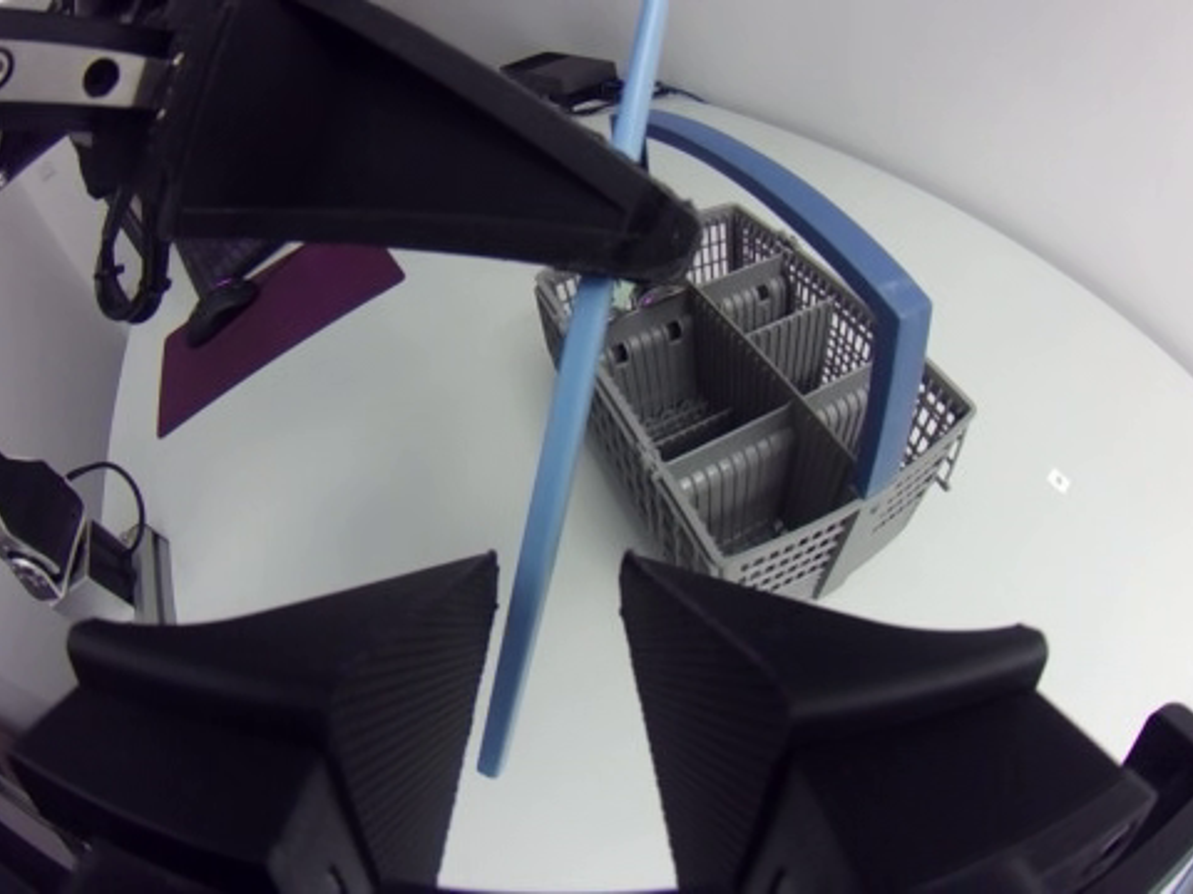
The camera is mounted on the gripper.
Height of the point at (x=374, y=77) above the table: 30.0 centimetres
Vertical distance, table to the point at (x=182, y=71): 31.6 centimetres
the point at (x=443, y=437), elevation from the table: 0.0 centimetres
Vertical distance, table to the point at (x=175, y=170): 30.1 centimetres
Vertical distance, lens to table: 31.5 centimetres
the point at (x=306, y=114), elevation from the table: 29.8 centimetres
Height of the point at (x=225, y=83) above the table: 30.9 centimetres
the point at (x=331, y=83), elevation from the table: 30.1 centimetres
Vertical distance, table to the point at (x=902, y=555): 0.0 centimetres
